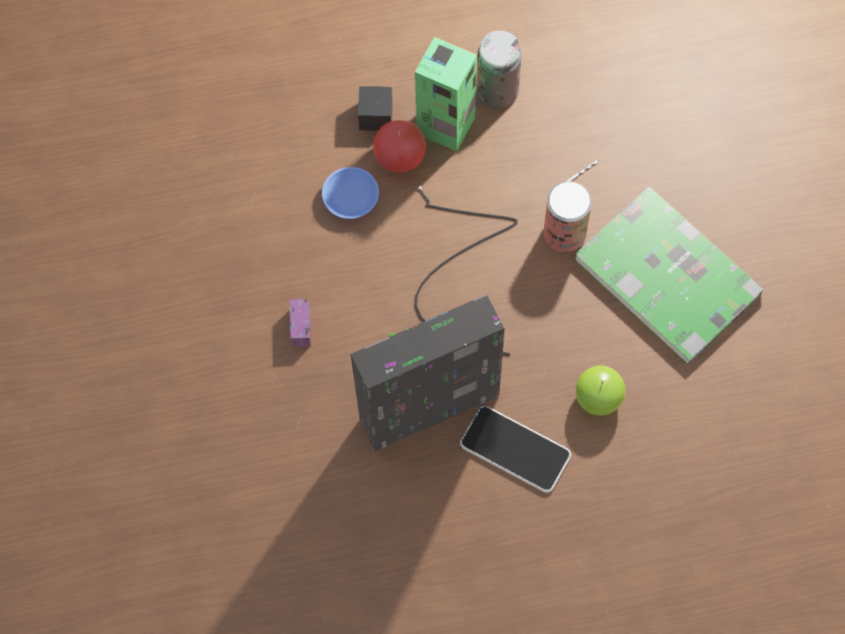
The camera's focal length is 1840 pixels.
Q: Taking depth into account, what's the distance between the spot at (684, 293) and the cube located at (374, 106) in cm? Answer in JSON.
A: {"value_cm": 56}
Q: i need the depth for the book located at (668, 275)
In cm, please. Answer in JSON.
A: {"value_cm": 277}
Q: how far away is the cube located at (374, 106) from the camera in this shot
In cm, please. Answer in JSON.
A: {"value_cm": 285}
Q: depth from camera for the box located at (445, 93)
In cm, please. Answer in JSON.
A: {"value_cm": 272}
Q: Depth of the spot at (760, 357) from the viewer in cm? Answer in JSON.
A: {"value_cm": 275}
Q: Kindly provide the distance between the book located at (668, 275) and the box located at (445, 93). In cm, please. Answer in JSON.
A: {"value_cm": 43}
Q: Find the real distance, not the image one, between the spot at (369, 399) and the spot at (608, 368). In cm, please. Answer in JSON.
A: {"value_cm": 40}
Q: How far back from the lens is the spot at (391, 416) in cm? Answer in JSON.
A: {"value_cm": 259}
